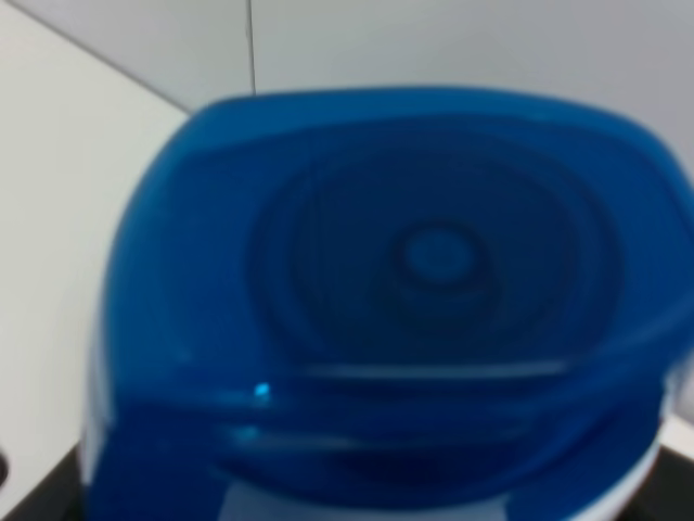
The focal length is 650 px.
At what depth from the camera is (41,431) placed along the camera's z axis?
1.369 ft

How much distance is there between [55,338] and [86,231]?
0.090 metres

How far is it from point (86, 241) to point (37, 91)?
17.3 centimetres

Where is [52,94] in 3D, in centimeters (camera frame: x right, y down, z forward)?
(-25.5, -14.9, 57.8)

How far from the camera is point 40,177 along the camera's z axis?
1.733ft

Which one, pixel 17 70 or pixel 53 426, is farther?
pixel 17 70

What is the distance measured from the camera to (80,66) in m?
0.599

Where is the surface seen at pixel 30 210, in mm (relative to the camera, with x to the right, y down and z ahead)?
(-242, -43, 511)

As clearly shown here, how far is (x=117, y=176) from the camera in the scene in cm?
53.3

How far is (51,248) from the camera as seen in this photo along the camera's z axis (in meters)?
0.494

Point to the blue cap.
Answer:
[401,294]

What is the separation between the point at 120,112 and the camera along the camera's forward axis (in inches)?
22.52

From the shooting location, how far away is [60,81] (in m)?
0.588

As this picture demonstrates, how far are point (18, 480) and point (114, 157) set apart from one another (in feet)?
0.858

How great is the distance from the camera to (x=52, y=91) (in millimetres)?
580

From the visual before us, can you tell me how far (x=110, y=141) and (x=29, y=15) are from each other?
18.9 cm
